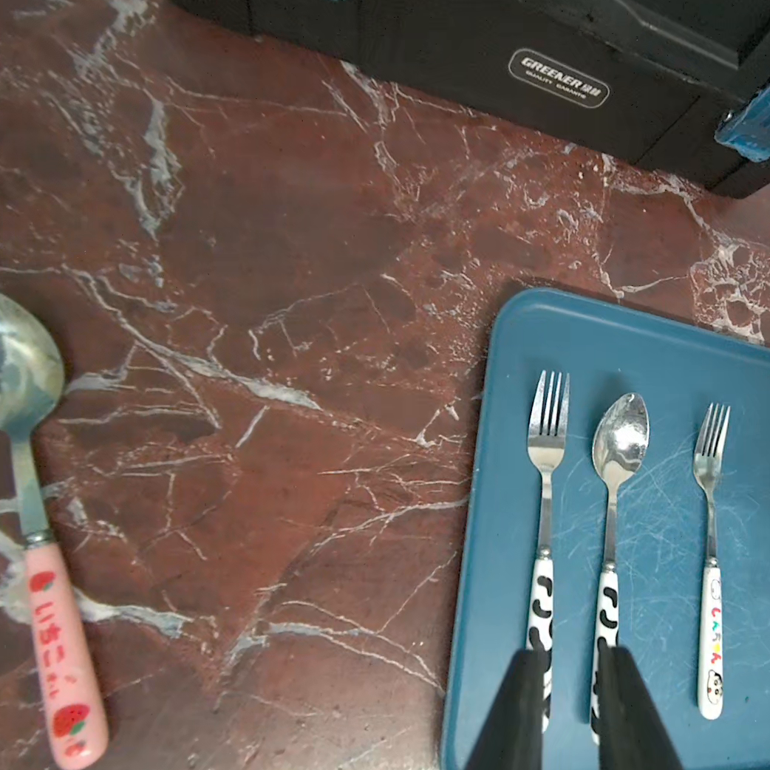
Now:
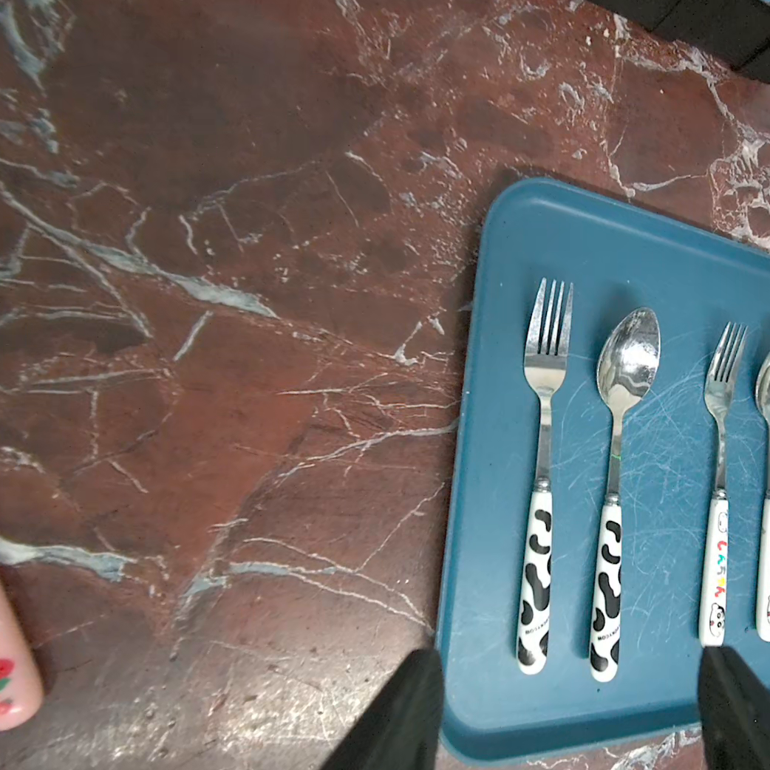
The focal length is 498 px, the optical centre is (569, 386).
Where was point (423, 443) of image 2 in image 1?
[439, 515]
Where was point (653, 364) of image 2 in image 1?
[643, 442]
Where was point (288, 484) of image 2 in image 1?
[322, 552]
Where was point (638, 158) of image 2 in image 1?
[625, 266]
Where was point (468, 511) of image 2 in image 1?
[477, 578]
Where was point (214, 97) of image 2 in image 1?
[281, 238]
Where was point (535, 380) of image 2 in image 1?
[537, 458]
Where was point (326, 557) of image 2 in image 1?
[352, 619]
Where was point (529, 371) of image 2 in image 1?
[532, 450]
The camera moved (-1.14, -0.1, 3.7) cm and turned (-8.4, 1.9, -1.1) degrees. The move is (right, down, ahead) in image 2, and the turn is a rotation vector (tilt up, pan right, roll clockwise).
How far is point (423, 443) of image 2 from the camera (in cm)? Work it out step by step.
In image 1: (439, 515)
Lens distortion: small, but non-square pixels can throw off triangulation
Depth by eye ≈ 23.6 cm
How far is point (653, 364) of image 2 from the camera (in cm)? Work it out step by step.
In image 1: (643, 442)
Lens distortion: small
Without the rotation = (643, 442) rotated by (8.4, -1.9, 1.1) degrees = (625, 370)
Disparity in x = 625 - 653 = -28 px
Pixels from centre = 625 - 569 = 56 px
Depth = (focal length × move right - pixels from centre × move ahead) / disparity = (498 × (-1.14) - 56 × 3.7) / (-28) = (-567.72 - 207.2) / (-28) = -774.92 / (-28) = 27.7 cm
